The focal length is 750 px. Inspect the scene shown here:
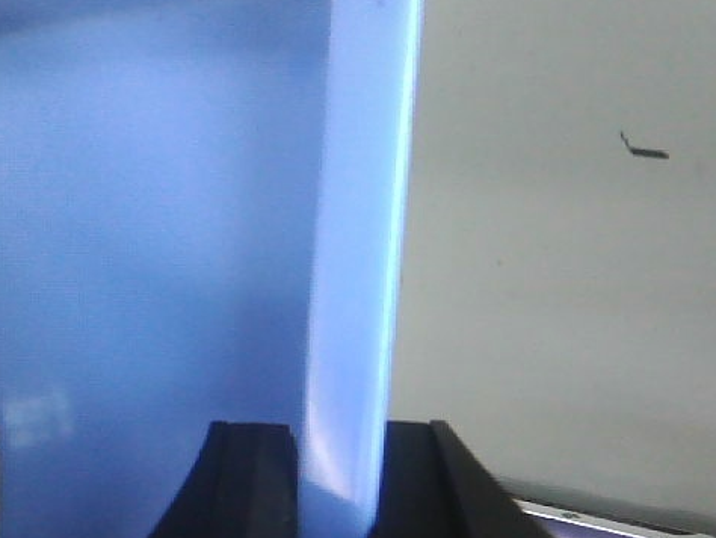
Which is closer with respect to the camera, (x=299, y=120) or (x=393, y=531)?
(x=393, y=531)

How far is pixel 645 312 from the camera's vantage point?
1042 millimetres

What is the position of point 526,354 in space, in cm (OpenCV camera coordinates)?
(24.8, 12.6, 111.2)

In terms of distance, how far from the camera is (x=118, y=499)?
0.607 ft

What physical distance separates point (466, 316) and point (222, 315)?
0.982 meters

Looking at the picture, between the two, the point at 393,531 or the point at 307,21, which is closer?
the point at 393,531

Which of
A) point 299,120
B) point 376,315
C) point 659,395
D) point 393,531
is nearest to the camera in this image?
point 393,531

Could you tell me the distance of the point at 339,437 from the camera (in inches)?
3.96

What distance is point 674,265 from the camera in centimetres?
102.2

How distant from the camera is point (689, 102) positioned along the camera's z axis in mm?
994

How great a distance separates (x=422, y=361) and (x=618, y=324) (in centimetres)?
29.7

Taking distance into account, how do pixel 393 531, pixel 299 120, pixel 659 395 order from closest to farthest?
1. pixel 393 531
2. pixel 299 120
3. pixel 659 395

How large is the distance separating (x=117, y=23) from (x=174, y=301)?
0.072 m

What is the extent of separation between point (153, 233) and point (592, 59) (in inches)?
38.46

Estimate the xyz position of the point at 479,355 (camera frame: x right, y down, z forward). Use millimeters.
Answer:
(184, 132, 1141)

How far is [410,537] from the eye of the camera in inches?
3.49

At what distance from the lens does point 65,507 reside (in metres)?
0.184

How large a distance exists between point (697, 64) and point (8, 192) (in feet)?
3.254

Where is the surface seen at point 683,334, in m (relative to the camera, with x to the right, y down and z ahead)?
(0.435, 0.088, 1.025)

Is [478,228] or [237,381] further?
[478,228]

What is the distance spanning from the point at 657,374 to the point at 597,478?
17.3 centimetres

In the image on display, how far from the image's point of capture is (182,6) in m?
0.183

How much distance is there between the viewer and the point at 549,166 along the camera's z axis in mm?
1077
